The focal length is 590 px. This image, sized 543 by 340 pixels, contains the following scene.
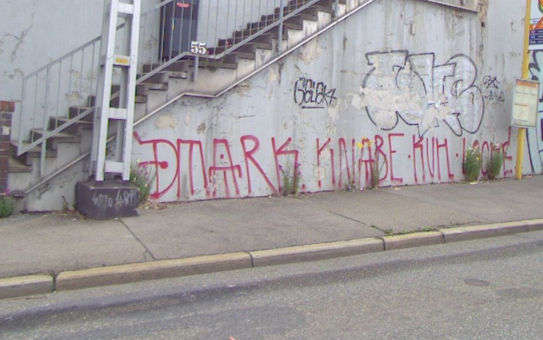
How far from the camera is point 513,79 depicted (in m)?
11.2

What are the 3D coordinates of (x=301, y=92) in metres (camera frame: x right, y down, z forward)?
(0.46, -1.15, 9.03)

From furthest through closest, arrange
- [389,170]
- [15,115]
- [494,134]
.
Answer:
1. [494,134]
2. [389,170]
3. [15,115]

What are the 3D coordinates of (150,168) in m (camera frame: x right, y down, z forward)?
(-1.60, -0.02, 7.75)

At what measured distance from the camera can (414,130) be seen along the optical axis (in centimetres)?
1033

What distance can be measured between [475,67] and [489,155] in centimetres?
162

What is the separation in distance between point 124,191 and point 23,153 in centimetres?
126

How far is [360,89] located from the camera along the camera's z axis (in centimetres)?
959

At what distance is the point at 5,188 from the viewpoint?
6761mm

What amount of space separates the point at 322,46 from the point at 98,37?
3662mm

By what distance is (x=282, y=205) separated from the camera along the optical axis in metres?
7.87

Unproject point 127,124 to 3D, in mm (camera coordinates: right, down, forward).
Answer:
(-1766, -524, 7085)

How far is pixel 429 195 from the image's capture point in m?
9.05

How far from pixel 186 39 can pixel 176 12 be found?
98 cm

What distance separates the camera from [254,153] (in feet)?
28.3

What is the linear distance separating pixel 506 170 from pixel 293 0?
211 inches

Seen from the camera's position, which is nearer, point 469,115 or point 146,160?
point 146,160

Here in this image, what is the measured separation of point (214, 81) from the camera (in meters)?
8.19

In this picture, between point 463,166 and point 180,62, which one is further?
point 463,166

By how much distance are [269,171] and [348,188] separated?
136 centimetres

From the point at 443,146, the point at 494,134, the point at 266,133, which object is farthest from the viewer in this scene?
the point at 494,134

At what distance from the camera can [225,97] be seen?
832 centimetres
